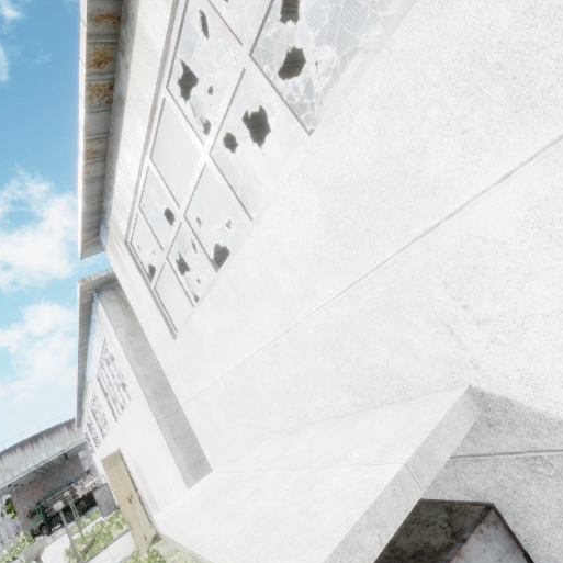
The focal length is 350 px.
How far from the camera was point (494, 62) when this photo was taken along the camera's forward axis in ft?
5.35

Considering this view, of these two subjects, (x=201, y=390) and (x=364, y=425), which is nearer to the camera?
(x=364, y=425)

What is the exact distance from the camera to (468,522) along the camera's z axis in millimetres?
6023

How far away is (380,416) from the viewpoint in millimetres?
2692

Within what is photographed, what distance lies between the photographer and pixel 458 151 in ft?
6.14

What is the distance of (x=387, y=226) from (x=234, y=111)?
18.6 ft

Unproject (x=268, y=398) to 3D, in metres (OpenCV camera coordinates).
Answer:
(-0.18, 1.37, 4.23)

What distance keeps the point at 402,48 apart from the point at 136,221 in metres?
4.99

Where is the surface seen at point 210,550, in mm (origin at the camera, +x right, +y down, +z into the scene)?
(-469, 1708, 2313)

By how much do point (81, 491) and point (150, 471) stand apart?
132 ft

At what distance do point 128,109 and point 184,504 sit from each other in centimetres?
472

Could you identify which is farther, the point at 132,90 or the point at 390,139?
the point at 132,90

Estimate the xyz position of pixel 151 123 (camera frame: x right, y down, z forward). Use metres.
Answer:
(-1.64, -2.00, 4.19)

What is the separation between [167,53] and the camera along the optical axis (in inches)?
137

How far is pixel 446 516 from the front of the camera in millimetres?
6441

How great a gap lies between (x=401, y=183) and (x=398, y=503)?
1666 mm

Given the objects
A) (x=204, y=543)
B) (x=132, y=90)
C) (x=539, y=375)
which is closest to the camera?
(x=539, y=375)

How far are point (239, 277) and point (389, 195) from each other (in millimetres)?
1993

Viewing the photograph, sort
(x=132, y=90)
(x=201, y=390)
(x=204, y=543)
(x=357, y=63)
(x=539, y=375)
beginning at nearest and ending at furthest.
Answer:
(x=539, y=375) < (x=204, y=543) < (x=132, y=90) < (x=201, y=390) < (x=357, y=63)

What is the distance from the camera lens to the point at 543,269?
5.92ft

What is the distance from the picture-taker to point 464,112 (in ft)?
5.86

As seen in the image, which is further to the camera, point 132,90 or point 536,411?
point 132,90

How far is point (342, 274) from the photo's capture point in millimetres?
2729
